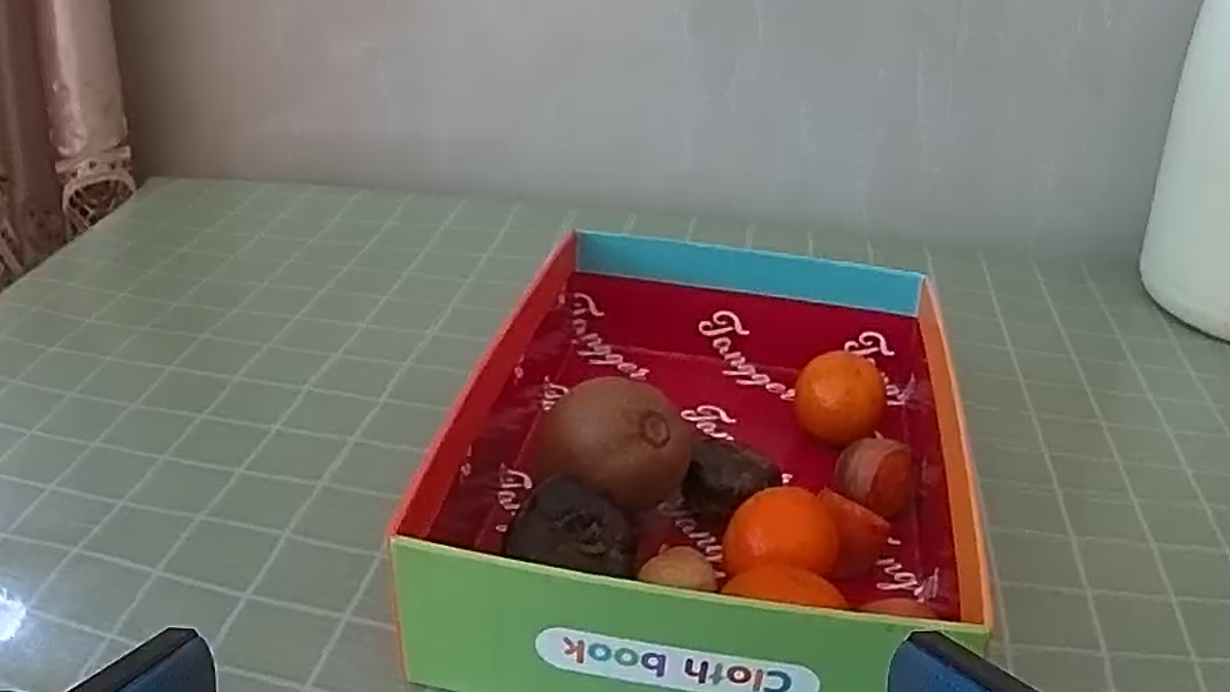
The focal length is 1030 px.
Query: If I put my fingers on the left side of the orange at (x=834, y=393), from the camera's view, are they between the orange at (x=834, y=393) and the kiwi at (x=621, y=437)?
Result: yes
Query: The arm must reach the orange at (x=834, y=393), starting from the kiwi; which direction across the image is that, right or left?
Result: right
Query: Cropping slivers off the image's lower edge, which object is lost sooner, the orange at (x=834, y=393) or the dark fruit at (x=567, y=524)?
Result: the dark fruit
